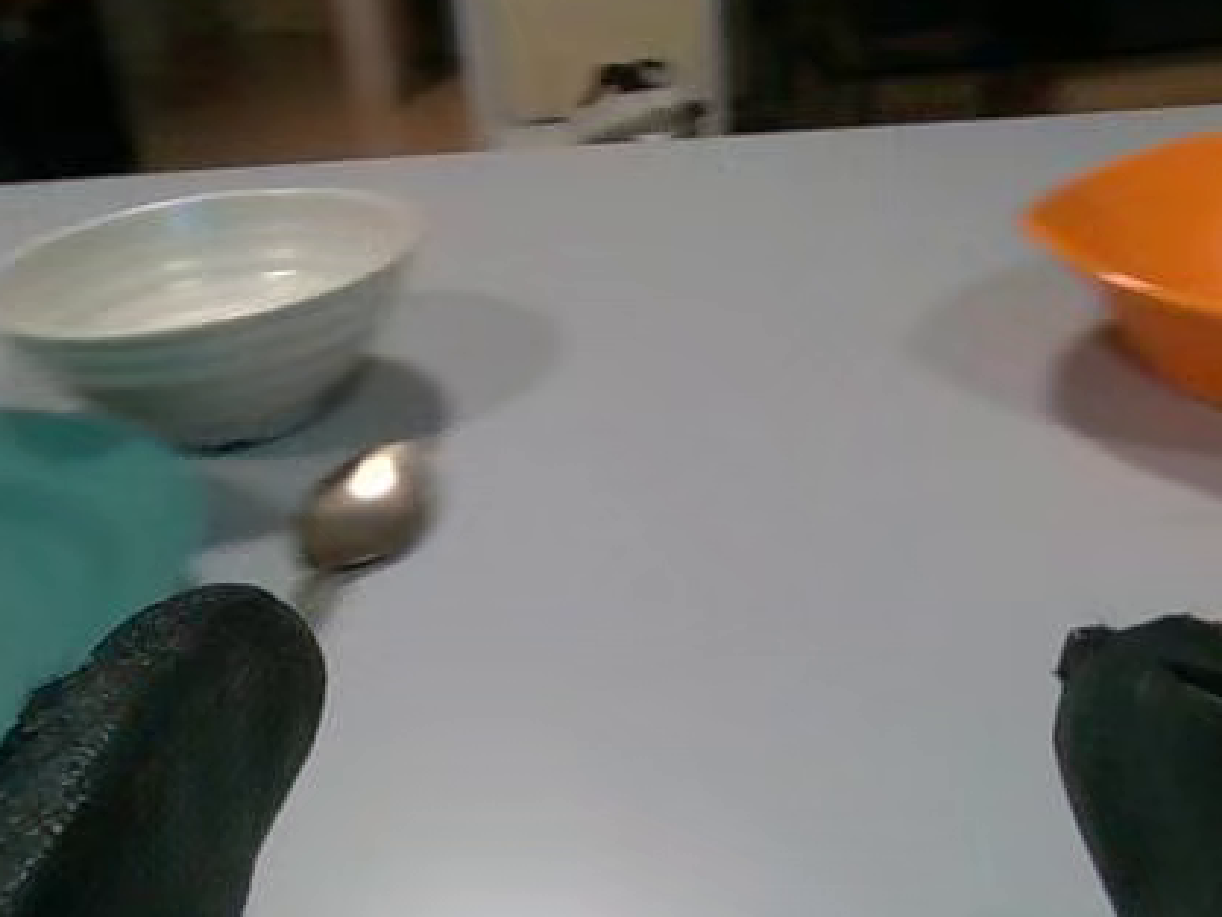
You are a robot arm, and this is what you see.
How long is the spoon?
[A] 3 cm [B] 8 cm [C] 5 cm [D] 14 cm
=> [C]
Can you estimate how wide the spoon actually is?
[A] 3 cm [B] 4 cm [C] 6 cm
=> [A]
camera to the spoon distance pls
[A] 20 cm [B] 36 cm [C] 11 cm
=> [B]
